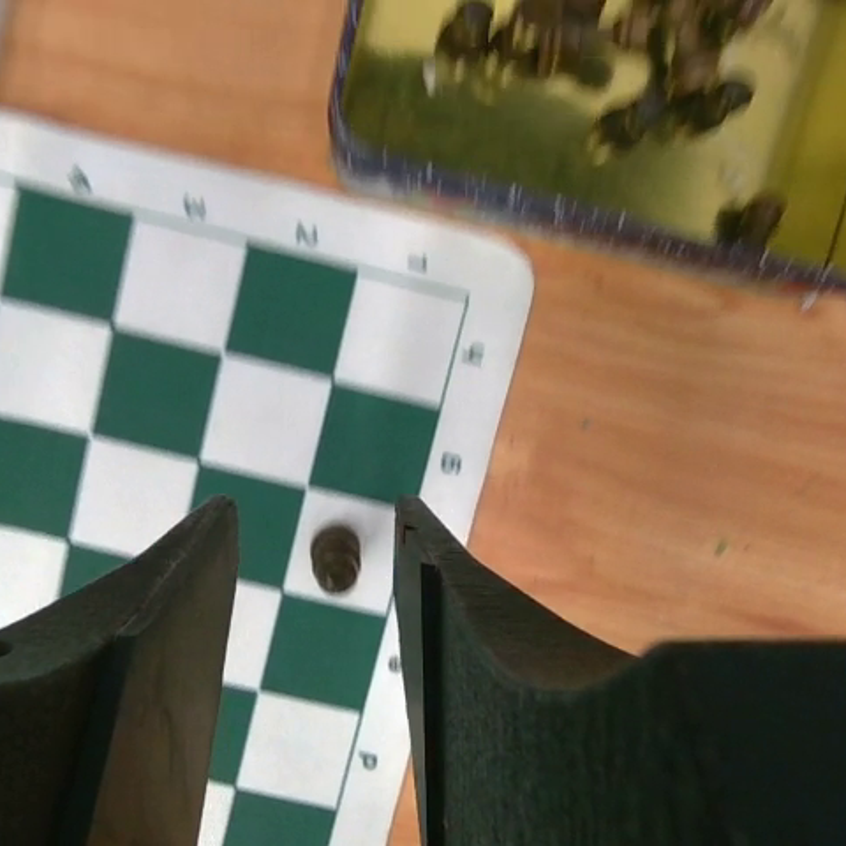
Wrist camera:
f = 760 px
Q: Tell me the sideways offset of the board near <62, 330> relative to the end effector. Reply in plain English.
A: Roughly 8.6 cm to the left.
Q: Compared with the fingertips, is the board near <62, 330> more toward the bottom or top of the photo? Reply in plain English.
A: The board near <62, 330> is closer to the top edge than the fingertips.
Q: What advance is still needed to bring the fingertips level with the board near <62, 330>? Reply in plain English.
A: About 10.0 cm, forward only.
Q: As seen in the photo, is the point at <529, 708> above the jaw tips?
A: No.
